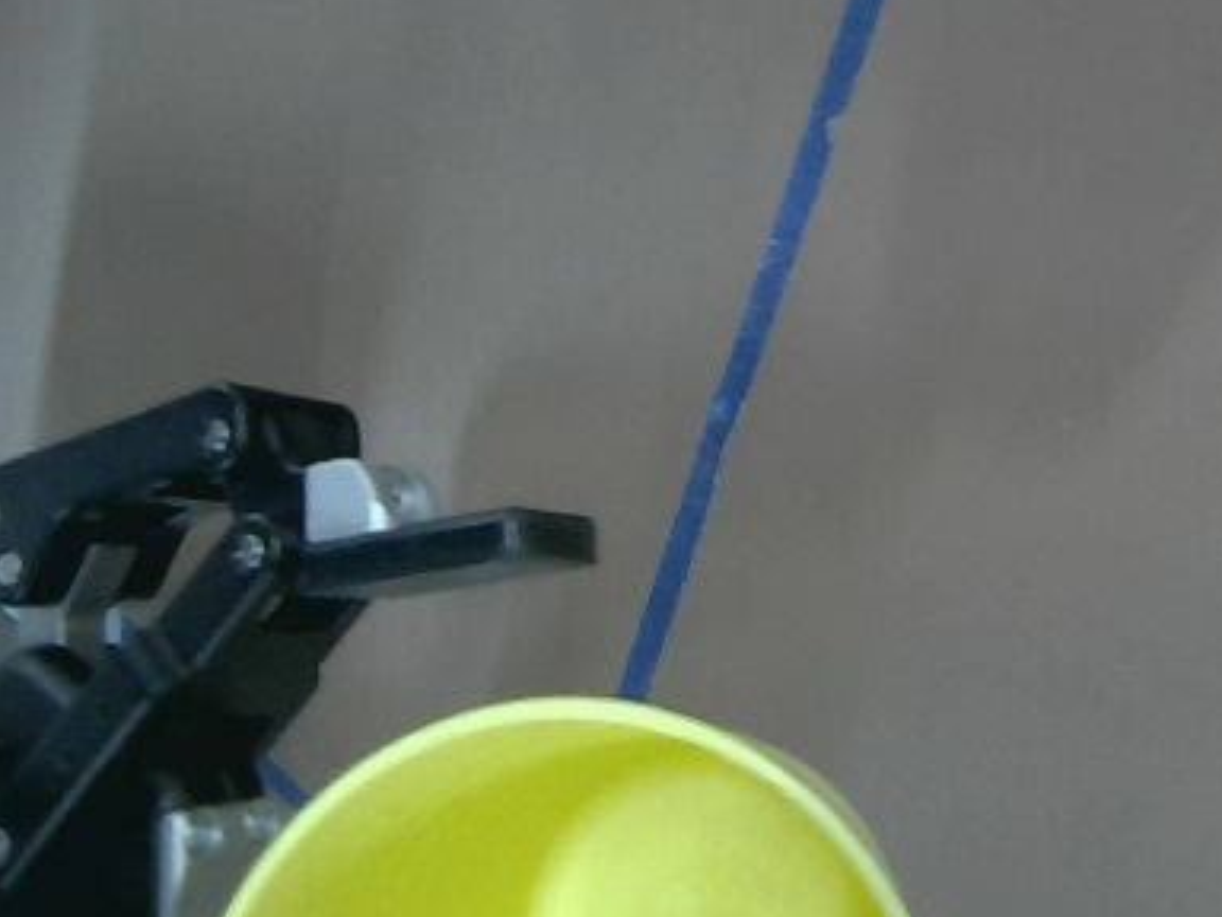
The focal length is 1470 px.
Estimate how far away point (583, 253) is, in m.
0.393
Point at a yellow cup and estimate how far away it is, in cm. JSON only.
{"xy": [548, 870], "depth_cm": 20.2}
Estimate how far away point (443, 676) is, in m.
0.438
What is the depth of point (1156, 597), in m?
0.314
